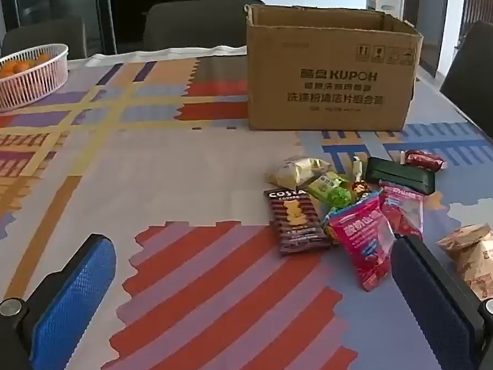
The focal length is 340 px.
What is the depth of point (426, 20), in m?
3.154
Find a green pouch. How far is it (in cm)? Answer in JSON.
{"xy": [400, 176], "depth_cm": 36.0}
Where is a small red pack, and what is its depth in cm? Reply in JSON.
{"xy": [423, 159], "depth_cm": 37.6}
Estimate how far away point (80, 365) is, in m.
0.183
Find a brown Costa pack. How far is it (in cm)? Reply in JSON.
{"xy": [295, 221], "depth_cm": 30.6}
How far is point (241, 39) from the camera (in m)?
0.940
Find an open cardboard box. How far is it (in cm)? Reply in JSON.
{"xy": [331, 77], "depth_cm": 42.0}
